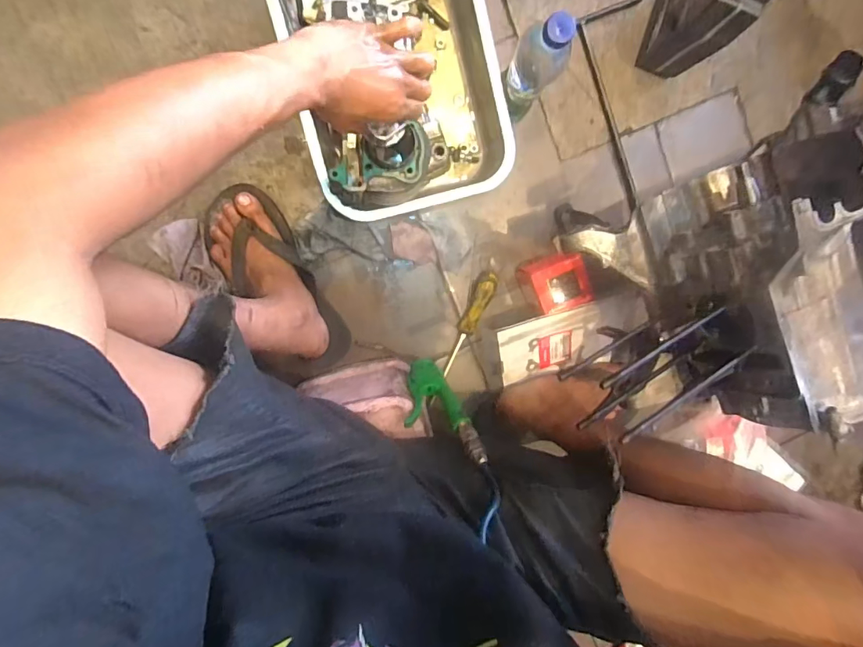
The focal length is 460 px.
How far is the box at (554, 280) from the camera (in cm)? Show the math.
Opposite edges: (523, 293), (588, 274)
Actual size ~ 10.6 cm
Size in the image = sqrt((588 - 523)**2 + (293 - 274)**2) = 68 px
Distance = focal length * actual size / size in the image = 460 * 10.6 / 68 = 71.7 cm
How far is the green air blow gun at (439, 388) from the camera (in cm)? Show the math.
Opposite edges: (417, 359), (480, 465)
Actual size ~ 16.7 cm
Size in the image = sqrt((480 - 417)**2 + (465 - 359)**2) = 123 px
Distance = focal length * actual size / size in the image = 460 * 16.7 / 123 = 62.5 cm
